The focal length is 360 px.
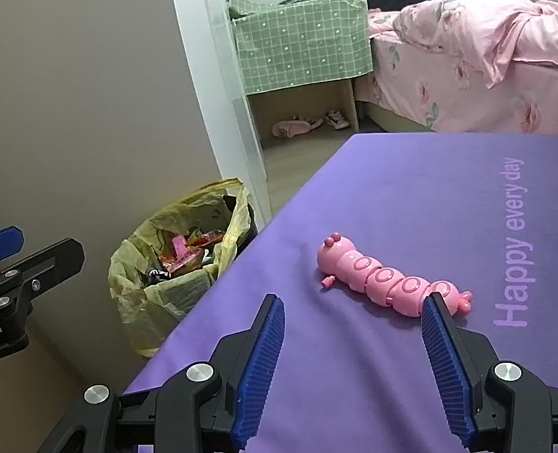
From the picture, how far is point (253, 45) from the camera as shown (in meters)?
1.71

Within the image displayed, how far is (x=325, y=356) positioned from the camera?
10.15 inches

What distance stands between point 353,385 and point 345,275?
10.2 centimetres

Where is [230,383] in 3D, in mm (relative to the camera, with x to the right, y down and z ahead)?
(-13, 37, 80)

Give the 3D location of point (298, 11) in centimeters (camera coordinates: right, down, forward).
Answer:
(5.4, -110.6, 164.5)

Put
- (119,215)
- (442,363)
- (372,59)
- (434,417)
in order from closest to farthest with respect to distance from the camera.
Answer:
(442,363) < (434,417) < (119,215) < (372,59)

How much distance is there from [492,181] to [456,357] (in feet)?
1.25

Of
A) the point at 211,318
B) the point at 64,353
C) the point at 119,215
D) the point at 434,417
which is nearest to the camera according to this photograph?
the point at 434,417

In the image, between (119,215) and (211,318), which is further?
(119,215)

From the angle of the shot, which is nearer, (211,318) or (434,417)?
(434,417)

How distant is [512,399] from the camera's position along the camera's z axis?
2.26 inches

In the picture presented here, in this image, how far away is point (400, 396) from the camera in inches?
8.24

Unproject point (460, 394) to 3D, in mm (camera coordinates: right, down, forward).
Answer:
(39, 38, 67)

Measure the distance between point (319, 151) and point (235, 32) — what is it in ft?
2.60

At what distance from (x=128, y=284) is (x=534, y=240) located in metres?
0.45

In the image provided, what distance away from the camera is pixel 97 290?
0.63 meters

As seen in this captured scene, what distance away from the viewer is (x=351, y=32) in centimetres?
164.0

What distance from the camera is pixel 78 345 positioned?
70.0 centimetres

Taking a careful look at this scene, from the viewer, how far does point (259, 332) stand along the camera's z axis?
0.10 meters

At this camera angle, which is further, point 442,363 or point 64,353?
point 64,353

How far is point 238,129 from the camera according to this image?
0.95 m

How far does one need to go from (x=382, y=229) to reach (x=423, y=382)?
0.19m
